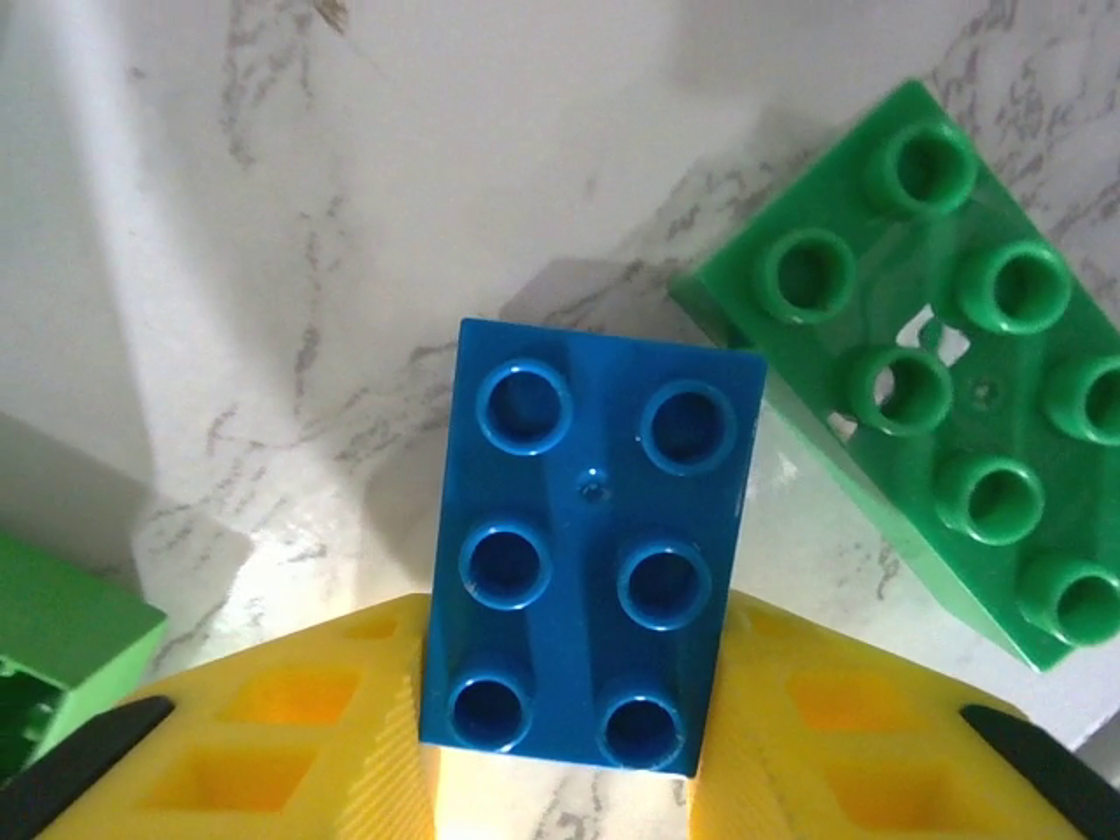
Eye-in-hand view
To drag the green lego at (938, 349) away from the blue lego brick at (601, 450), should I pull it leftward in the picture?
No
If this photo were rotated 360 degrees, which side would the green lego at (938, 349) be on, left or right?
Right
